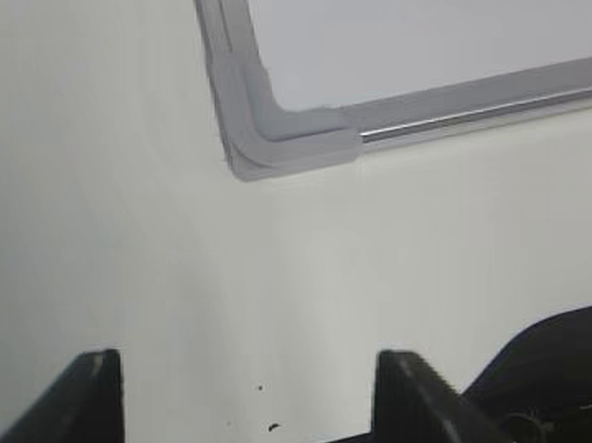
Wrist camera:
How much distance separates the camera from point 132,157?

Depth: 314 mm.

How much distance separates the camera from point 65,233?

Depth: 306 mm.

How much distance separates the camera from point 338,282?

Depth: 314 mm.

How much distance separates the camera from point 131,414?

Depth: 297 mm.

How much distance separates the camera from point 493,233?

Depth: 324 mm.

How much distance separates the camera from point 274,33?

Depth: 321 mm.

